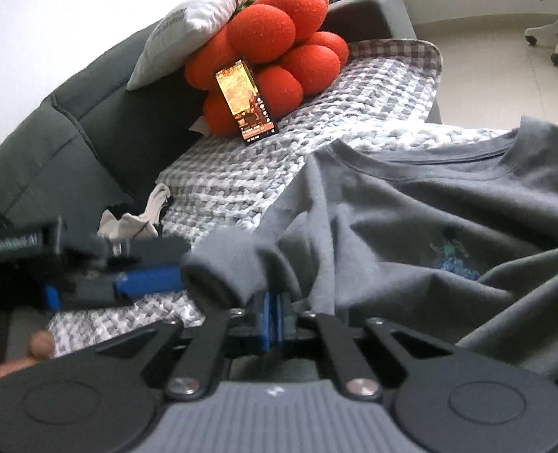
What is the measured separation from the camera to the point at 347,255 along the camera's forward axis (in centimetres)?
21.4

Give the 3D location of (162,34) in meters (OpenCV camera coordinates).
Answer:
(-0.242, -0.402, 0.516)

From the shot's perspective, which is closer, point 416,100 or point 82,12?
point 416,100

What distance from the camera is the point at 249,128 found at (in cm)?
56.7

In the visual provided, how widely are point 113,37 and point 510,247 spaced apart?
1.278 metres

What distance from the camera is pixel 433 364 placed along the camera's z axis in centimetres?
6.1

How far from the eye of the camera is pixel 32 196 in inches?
22.93

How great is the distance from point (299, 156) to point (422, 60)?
44.0 centimetres

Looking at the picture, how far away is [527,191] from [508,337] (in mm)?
117

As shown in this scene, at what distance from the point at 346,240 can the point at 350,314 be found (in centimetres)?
8.1

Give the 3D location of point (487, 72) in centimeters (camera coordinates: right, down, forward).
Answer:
(97.6, -71.6, 104.9)

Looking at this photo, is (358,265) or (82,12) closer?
(358,265)

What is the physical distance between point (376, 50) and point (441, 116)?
1.810 feet

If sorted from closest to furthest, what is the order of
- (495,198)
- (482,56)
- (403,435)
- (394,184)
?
(403,435) → (495,198) → (394,184) → (482,56)

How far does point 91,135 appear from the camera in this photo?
691 mm

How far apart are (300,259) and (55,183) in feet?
2.408

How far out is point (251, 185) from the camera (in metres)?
0.455

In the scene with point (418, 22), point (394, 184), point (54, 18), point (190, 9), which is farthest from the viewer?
point (418, 22)

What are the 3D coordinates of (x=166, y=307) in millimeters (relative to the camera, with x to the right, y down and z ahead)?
(-143, 104, 362)

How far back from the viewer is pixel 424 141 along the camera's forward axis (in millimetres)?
291

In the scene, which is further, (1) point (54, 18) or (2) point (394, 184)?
(1) point (54, 18)

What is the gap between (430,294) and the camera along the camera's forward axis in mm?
163

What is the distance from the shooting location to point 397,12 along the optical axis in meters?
0.592
